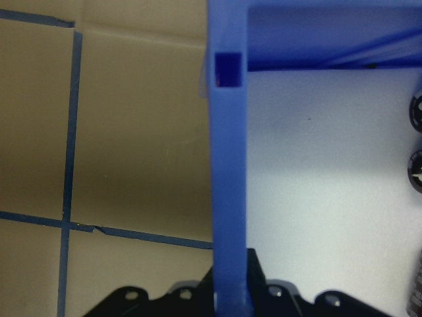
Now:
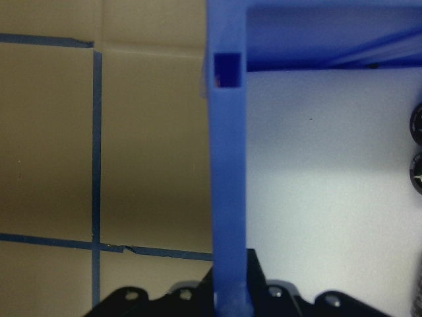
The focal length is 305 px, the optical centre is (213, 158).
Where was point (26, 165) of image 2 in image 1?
out of view
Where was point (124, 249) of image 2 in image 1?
[94, 230]
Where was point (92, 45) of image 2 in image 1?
[73, 25]
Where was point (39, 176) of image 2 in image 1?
[12, 152]
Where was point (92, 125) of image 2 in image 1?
[68, 104]
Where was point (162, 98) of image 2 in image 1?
[139, 83]
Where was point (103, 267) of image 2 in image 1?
[72, 245]
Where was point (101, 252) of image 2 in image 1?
[71, 231]
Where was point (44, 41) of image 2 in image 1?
[24, 17]
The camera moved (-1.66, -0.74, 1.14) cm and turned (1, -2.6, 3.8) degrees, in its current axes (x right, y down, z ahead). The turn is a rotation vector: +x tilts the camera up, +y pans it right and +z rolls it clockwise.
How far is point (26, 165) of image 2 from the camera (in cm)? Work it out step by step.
In image 1: out of view, so can't triangulate
Estimated depth ~ 36.7 cm
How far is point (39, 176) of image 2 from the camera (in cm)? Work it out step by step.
In image 1: (12, 152)
Lens distortion: small
Without the rotation = (12, 152) rotated by (-1, 2.6, -3.8) degrees = (31, 170)
Disparity in x = 31 - 39 = -8 px, too small to triangulate
Estimated depth ~ 36.8 cm
